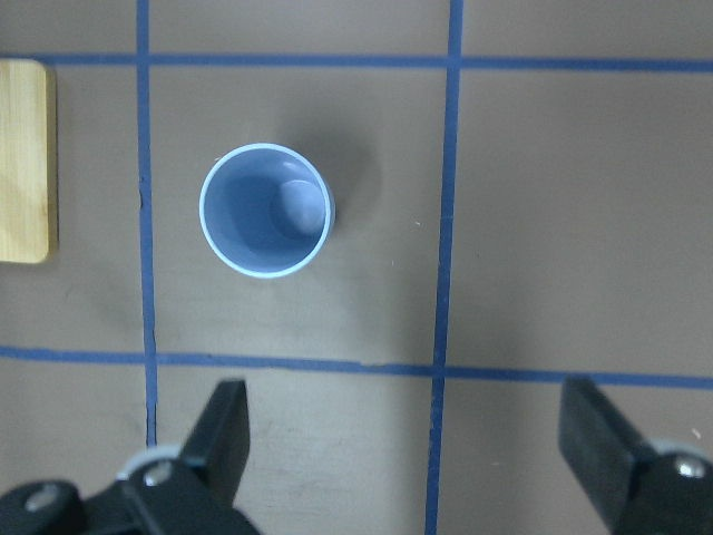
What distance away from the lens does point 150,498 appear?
92 millimetres

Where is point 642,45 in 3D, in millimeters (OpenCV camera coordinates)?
(202, -161, 378)

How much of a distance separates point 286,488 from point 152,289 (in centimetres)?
20.0

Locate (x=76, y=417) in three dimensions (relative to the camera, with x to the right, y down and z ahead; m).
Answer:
(-0.246, 0.129, 0.441)

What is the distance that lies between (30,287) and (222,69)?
239 millimetres

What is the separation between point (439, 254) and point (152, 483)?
12.92 inches

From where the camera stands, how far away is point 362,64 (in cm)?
39.2

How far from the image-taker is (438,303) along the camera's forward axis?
16.15 inches

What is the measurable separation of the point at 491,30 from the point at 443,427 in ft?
1.011

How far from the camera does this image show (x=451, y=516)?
16.96 inches

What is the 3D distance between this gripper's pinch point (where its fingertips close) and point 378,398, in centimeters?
27.2

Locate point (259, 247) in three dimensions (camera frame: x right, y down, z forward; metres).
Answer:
(-0.075, -0.012, 0.369)

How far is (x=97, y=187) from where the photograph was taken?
41.7 centimetres

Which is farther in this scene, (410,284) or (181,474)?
(410,284)

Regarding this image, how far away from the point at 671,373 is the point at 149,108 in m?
0.457

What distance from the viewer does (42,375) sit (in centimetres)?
43.9

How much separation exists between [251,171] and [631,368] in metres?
0.324

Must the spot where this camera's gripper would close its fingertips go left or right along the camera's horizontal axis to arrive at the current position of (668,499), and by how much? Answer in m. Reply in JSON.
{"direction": "right", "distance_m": 0.040}

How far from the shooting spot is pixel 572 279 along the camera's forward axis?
0.402 metres

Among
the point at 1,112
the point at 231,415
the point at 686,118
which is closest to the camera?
the point at 231,415

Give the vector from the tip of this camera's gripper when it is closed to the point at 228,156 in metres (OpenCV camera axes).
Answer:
(-0.092, -0.103, 0.147)

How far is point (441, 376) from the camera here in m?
0.417

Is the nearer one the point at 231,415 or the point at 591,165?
the point at 231,415

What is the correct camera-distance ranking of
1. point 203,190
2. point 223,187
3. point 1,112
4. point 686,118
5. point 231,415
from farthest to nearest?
point 1,112 > point 686,118 > point 223,187 > point 203,190 > point 231,415

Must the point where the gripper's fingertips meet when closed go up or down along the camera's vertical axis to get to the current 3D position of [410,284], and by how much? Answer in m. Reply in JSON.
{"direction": "up", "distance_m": 0.023}

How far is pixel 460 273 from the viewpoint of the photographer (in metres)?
0.406
